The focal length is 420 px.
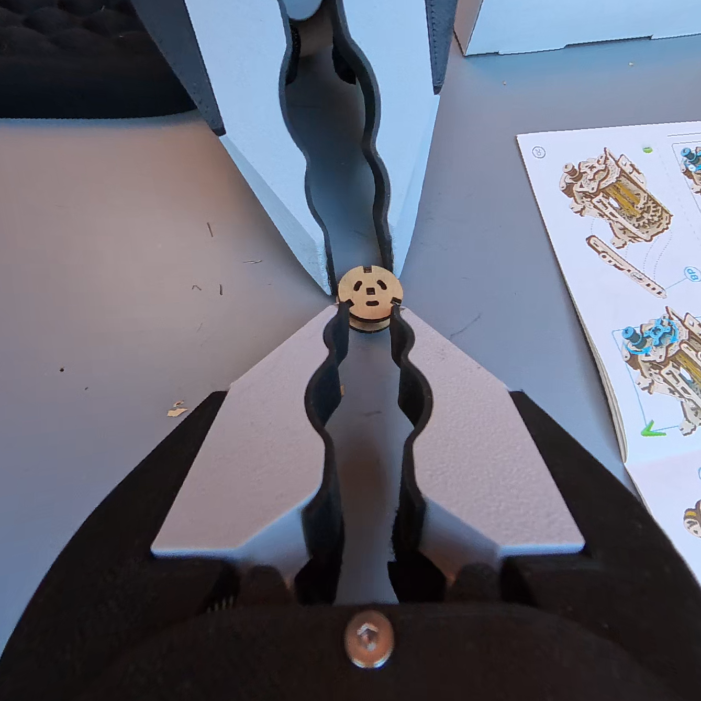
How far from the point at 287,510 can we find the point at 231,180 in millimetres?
155

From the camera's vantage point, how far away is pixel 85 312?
0.537ft

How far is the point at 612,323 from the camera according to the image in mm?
168

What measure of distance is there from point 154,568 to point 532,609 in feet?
0.173

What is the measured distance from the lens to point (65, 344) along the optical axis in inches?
6.29

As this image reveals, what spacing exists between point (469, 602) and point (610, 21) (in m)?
0.274

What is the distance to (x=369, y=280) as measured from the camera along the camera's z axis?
6.36 inches

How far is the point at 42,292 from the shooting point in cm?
16.5

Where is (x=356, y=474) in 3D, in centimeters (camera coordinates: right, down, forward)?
(0.3, 4.4, 15.1)

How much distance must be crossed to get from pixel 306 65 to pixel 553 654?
0.234 metres

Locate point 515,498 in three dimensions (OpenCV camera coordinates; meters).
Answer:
(0.028, 0.025, 0.070)

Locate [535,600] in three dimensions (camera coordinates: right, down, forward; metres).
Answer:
(0.026, 0.034, 0.056)

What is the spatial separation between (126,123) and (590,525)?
22.1 cm

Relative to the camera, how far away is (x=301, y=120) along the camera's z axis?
19.3cm

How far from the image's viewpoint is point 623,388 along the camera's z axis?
0.158 meters

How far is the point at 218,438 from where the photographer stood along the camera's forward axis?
85mm

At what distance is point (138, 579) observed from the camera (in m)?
0.063
